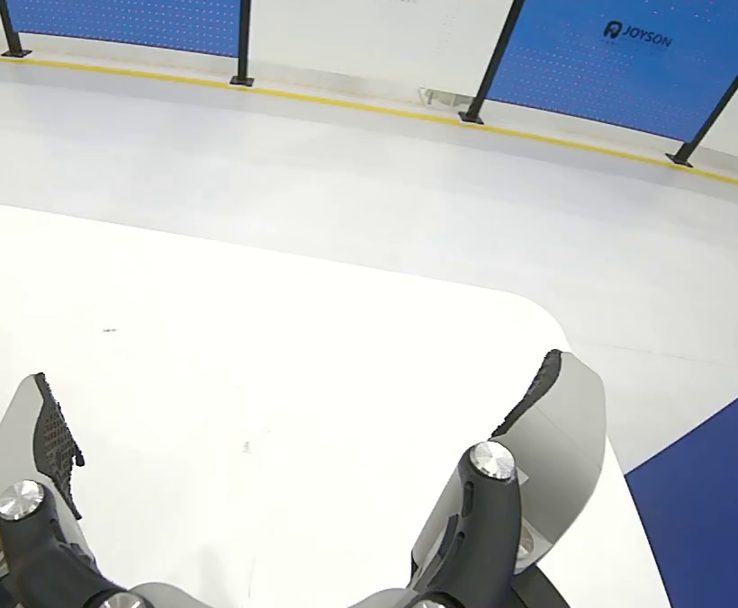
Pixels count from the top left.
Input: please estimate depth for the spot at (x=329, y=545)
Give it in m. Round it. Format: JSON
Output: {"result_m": 0.27}
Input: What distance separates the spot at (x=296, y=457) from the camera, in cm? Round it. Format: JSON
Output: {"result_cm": 30}
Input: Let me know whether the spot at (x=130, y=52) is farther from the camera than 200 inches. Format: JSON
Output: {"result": false}
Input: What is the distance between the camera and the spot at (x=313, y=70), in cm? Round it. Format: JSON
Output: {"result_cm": 257}
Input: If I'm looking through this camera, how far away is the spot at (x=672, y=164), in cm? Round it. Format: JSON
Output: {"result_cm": 318}
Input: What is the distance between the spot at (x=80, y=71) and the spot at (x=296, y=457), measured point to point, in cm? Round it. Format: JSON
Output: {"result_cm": 287}
